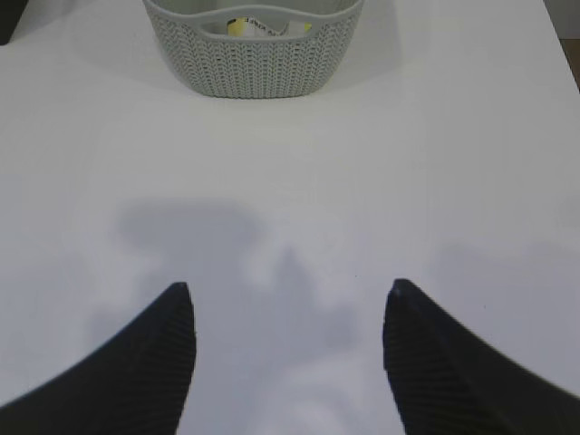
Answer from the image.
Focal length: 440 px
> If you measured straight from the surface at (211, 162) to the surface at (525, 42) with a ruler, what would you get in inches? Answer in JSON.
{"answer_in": 11.8}
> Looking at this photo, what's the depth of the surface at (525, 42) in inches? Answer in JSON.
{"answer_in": 15.8}
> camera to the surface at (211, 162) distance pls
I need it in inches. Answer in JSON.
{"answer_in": 13.1}
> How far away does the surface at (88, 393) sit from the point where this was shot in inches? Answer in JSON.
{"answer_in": 2.8}
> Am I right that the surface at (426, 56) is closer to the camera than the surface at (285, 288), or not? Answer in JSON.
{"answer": false}
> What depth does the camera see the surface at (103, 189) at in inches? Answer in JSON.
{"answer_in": 12.5}
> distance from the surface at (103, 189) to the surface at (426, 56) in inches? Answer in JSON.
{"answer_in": 11.3}
